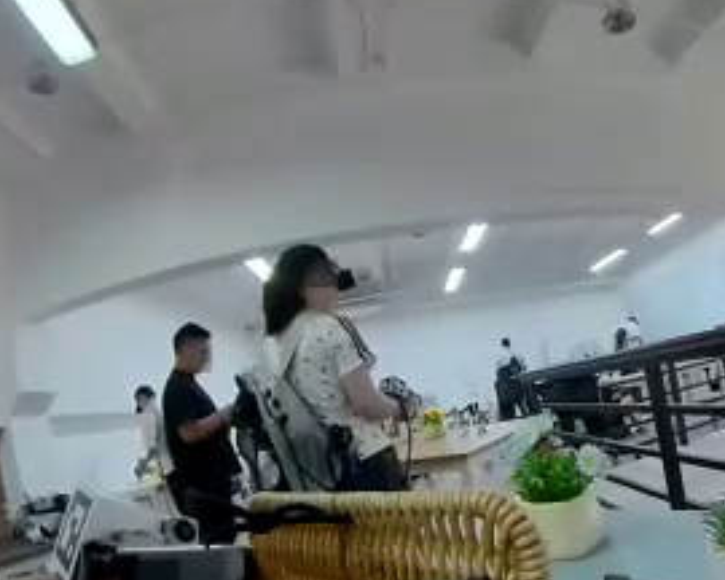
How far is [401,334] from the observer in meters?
5.098

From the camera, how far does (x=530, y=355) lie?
15.570ft

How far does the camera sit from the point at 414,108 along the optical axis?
9.525 ft

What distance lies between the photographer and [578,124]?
2813 millimetres

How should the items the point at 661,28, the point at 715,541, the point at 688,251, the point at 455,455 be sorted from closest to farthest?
1. the point at 715,541
2. the point at 455,455
3. the point at 661,28
4. the point at 688,251

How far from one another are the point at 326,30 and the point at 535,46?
1495 millimetres

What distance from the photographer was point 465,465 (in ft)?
4.630

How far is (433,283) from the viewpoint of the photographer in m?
5.149

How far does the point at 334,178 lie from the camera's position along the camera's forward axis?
2800 mm

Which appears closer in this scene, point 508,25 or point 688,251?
point 508,25

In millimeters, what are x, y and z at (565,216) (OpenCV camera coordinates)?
(1397, -591, 2717)

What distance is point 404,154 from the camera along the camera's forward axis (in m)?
2.812

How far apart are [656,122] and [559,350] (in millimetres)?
2985

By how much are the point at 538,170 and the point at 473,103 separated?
687 millimetres

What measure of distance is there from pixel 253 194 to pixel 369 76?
45.14 inches

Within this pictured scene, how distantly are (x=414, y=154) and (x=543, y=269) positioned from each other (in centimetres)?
289.8

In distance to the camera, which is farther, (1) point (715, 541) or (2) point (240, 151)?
(2) point (240, 151)

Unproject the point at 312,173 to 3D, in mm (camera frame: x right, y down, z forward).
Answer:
(-336, -745, 2821)

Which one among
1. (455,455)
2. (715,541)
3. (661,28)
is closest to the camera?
(715,541)

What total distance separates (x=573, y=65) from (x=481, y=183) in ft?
4.812

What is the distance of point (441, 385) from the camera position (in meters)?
4.887

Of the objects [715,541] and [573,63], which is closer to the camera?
[715,541]

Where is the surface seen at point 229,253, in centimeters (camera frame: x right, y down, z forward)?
(-81.7, -23.0, 272.6)
